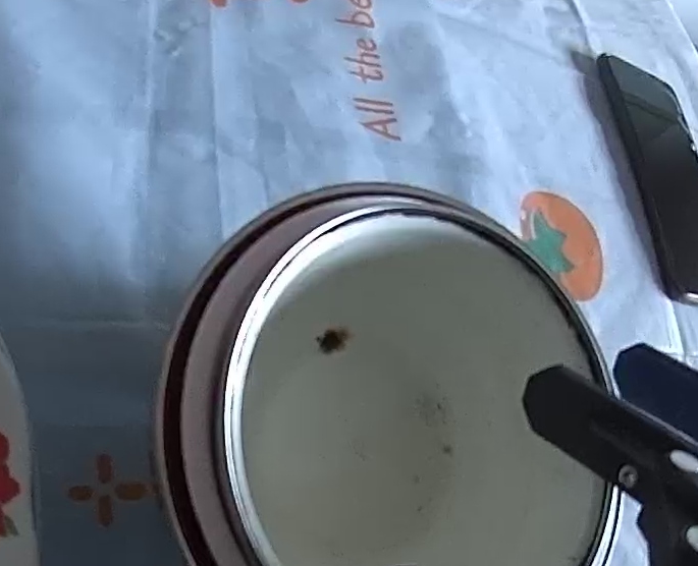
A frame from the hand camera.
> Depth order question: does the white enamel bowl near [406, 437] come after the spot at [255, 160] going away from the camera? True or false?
false
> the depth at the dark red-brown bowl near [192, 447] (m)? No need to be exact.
0.11 m
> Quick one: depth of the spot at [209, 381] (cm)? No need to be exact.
11 cm
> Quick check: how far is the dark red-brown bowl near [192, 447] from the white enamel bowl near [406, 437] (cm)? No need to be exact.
8 cm
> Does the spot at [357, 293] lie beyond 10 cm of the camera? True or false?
true
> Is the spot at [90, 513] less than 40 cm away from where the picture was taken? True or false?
true
